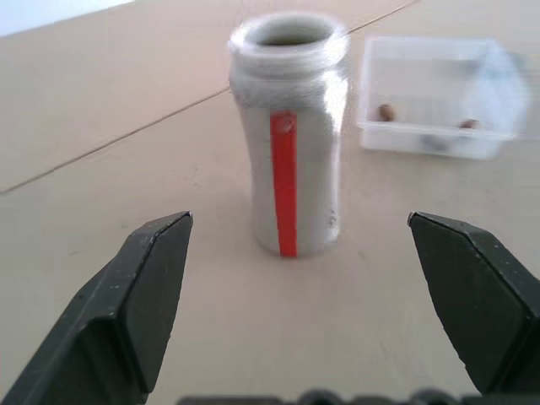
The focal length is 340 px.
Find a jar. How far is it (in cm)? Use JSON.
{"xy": [289, 83], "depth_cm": 12.9}
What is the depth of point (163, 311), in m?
0.076
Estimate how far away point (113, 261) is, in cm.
6.9
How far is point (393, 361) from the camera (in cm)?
14.9
